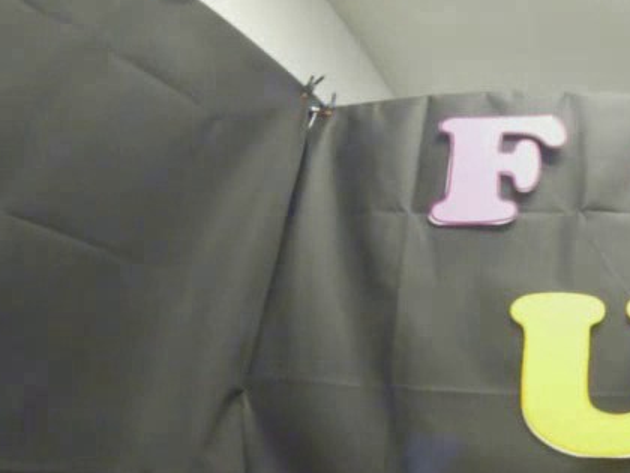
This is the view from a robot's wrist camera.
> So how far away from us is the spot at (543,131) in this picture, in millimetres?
1026
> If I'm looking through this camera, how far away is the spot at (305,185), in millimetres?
1226
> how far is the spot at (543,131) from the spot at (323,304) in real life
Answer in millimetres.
682
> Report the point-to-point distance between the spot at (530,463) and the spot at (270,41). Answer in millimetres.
1951
